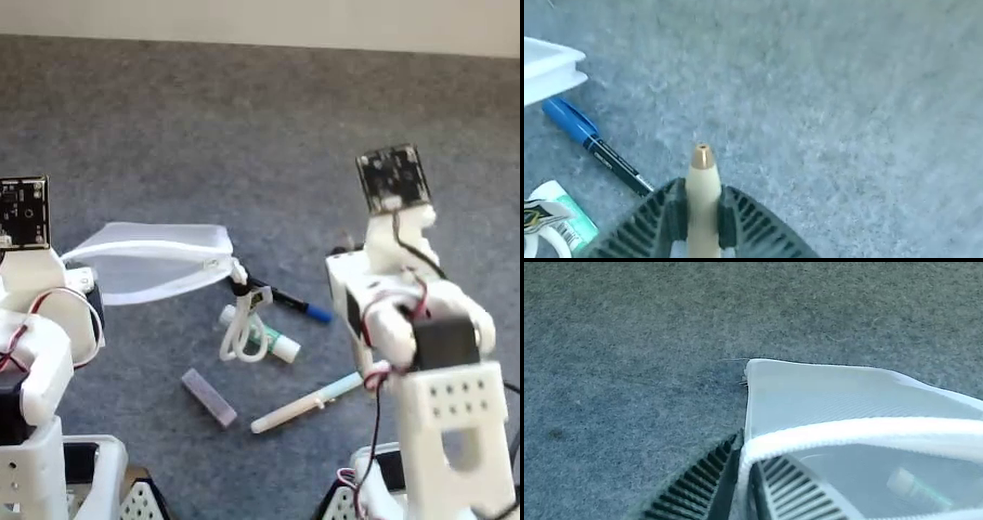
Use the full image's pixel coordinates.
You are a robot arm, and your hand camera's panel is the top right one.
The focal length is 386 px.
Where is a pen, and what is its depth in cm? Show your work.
Pixel: (703, 201)
Endpoints: (687, 234), (718, 234)
Span in the image = 718 - 687 = 31 px
True span ≈ 1.0 cm
Depth = focal length · true span / span in the image = 386 · 1.0 / 31 = 12.5 cm
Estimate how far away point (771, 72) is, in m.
0.28
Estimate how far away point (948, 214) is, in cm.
25.6
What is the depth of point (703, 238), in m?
0.13
